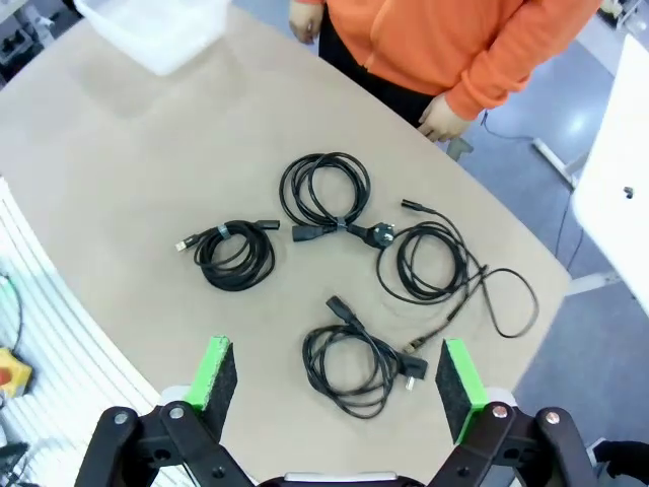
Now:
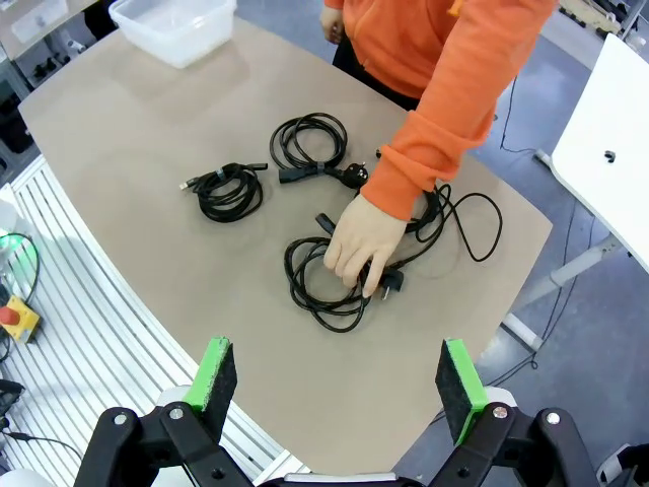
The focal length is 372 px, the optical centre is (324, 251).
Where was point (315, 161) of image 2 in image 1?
[334, 217]
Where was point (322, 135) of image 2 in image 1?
[340, 176]
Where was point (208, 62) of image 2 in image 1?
[197, 68]
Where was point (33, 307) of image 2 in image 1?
[23, 357]
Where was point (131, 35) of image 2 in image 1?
[103, 31]
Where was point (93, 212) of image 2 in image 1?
[77, 271]
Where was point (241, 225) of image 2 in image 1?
[253, 295]
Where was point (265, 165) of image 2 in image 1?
[276, 224]
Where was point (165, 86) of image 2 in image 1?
[147, 101]
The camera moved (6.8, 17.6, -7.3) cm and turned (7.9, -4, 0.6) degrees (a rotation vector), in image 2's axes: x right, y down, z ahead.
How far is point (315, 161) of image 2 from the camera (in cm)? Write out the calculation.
Same point in image 1: (334, 217)
Lens distortion: small
With the camera's turn undone = (334, 217) rotated by (-7.9, 4, -0.6) degrees = (360, 268)
Disparity in y = 268 - 161 = 107 px
Pixels from centre = 268 - 251 = 17 px
Depth = (focal length * move down - pixels from centre * move ahead) / disparity = (372 * 17.6 - 17 * (-7.3)) / 107 = (6547.2 - (-124.1)) / 107 = 6671.3 / 107 = 62.3 cm
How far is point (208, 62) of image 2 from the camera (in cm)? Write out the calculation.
Same point in image 1: (197, 68)
Lens distortion: too large to triangulate
Depth by eye ~ 74.3 cm
